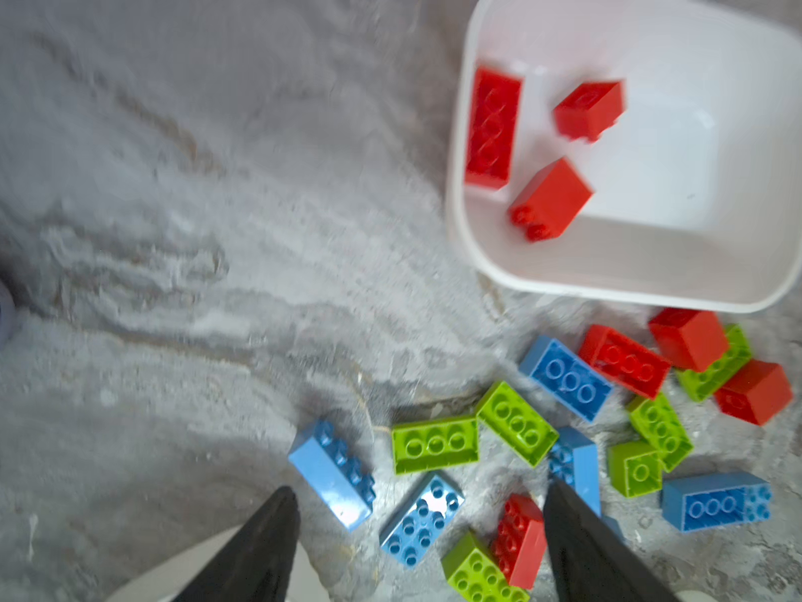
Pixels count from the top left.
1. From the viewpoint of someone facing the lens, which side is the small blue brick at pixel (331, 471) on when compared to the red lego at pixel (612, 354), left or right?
Right
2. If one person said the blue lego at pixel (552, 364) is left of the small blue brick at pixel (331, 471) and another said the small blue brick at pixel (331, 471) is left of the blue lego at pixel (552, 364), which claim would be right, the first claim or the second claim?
The second claim
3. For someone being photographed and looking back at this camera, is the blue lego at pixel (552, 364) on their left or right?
Left
